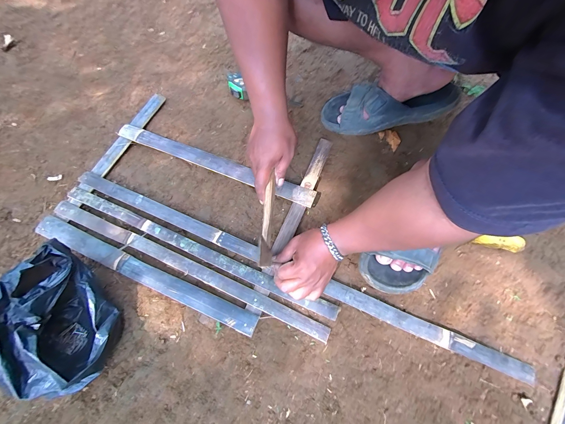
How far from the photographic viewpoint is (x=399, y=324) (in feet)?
1.39

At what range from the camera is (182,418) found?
15.44 inches

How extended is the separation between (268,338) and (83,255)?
1.282ft

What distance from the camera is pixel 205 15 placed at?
0.78m

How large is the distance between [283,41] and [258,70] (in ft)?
0.18

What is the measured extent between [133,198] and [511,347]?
74.1 centimetres

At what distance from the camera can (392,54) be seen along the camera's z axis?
1.496ft

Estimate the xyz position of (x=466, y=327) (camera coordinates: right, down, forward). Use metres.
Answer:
(0.317, 0.200, 0.430)

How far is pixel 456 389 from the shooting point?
39.7 cm

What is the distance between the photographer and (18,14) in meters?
0.80

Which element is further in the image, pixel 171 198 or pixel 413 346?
pixel 171 198

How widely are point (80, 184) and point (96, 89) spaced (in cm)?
30.8

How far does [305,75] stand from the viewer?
66.5 centimetres

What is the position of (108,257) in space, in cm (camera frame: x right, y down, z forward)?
(-32.7, 8.6, 46.7)

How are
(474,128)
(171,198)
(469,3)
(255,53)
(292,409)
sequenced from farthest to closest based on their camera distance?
1. (171,198)
2. (292,409)
3. (255,53)
4. (474,128)
5. (469,3)

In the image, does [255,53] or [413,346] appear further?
[413,346]

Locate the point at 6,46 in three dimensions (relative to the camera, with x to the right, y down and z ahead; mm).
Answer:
(-815, -487, 734)

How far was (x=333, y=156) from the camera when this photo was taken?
56.9 centimetres

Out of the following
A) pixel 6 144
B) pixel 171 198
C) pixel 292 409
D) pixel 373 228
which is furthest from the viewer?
pixel 6 144

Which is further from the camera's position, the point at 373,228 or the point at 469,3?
the point at 373,228

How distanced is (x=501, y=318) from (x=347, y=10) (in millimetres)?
535

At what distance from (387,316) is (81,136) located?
78.9 centimetres

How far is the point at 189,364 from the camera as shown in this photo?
42.2 centimetres
